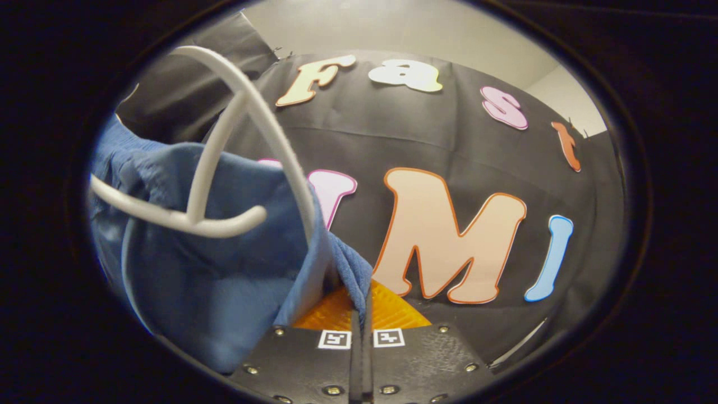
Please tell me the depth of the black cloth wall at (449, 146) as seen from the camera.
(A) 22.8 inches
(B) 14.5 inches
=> (B)
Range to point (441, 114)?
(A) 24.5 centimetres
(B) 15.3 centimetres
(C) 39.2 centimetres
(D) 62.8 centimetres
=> (C)
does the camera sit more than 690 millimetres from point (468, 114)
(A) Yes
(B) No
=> (B)
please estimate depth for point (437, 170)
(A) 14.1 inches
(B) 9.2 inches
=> (A)
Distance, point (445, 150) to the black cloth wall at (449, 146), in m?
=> 0.021 metres
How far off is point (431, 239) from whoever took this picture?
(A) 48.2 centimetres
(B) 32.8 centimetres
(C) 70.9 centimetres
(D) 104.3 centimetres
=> (B)
